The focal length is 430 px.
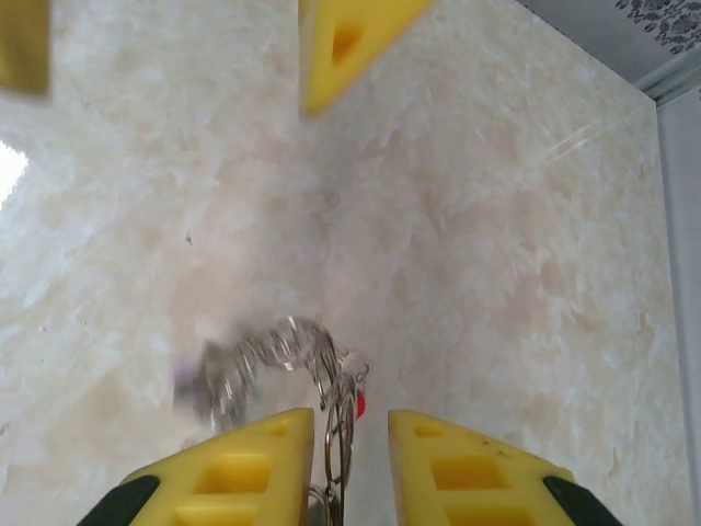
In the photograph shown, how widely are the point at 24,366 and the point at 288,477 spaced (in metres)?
0.228

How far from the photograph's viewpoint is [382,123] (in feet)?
1.242

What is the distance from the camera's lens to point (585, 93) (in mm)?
544

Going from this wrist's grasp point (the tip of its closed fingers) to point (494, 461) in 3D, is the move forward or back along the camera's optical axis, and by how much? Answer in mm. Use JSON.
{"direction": "back", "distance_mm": 26}

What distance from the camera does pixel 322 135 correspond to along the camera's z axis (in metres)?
0.346

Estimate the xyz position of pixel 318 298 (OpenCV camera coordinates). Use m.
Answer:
(-0.023, 0.022, 0.308)

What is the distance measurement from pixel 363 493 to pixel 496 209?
276 mm

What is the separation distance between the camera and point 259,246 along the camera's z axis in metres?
0.298

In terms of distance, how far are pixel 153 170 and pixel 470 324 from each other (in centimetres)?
26.8

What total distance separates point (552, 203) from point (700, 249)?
24.9cm

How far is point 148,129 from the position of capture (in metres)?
0.285

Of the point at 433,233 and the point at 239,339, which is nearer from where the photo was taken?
the point at 239,339

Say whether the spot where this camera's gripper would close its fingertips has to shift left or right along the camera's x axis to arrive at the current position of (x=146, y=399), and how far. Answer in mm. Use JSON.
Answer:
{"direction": "left", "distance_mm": 117}

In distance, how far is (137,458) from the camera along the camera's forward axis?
0.235 metres

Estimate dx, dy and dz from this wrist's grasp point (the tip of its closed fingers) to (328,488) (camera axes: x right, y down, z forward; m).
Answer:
(-0.015, 0.102, 0.173)

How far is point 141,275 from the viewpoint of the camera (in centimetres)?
26.0

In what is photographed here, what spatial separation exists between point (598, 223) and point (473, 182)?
0.180m

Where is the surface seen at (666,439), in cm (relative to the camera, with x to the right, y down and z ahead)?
(32.3, 17.6, 43.6)

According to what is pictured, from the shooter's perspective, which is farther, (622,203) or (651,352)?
(622,203)

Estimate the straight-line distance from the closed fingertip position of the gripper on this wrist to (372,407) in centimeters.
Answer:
22.1

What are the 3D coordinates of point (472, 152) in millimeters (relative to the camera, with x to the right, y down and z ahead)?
(119, -112, 420)

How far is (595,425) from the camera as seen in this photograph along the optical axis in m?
0.396

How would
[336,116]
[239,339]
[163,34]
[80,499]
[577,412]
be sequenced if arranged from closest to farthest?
1. [80,499]
2. [239,339]
3. [163,34]
4. [336,116]
5. [577,412]

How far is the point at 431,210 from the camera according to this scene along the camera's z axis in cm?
37.6

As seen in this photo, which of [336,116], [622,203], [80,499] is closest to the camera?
[80,499]

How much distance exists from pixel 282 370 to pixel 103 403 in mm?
103

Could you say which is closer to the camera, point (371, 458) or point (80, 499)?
point (80, 499)
